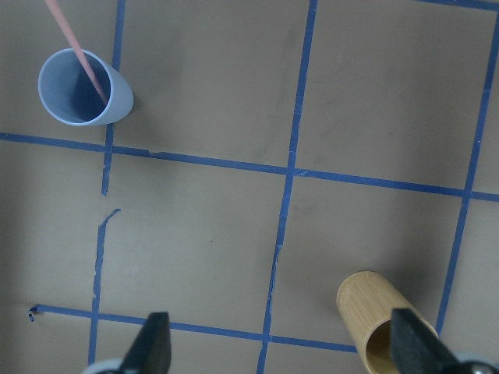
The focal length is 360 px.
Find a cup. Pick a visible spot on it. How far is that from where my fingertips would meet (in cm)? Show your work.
Where the fingertips would meet: at (277, 317), depth ≈ 16.0 cm
Cup: at (68, 93), depth ≈ 42.2 cm
Forward = object depth - fingertip depth = 42.2 - 16.0 = 26.2 cm
Right of the fingertips ≈ -22.5 cm
Down from the fingertips ≈ -16.6 cm
Distance = √(forward² + right² + down²) = √(26.2² + (-22.5)² + (-16.6)²) = 38.3 cm
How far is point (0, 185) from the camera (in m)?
0.495
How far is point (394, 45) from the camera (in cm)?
45.7
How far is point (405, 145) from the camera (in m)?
0.473
